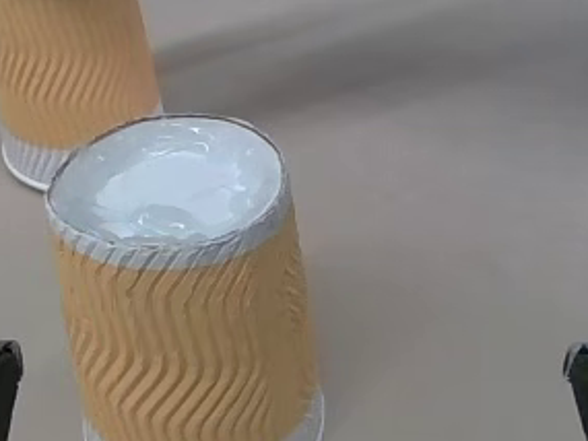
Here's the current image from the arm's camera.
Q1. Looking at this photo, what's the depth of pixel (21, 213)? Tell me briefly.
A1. The depth is 0.307 metres.

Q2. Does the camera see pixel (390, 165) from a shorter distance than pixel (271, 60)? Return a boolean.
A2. true

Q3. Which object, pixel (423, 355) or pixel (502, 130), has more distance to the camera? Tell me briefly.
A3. Pixel (502, 130) is deeper.

